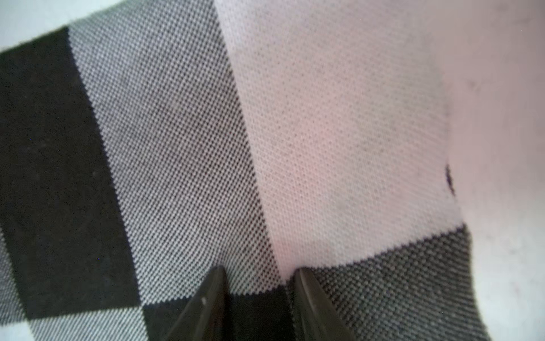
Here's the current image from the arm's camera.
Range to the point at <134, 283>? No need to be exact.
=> 98 millimeters
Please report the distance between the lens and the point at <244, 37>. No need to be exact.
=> 86 millimeters
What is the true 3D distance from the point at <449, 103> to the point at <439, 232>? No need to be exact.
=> 53 millimeters
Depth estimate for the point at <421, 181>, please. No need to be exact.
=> 85 millimeters
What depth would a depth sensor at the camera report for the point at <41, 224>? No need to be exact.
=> 101 millimeters
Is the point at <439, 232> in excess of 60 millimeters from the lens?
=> yes
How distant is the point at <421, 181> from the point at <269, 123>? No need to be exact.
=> 73 millimeters
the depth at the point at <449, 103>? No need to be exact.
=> 84 millimeters
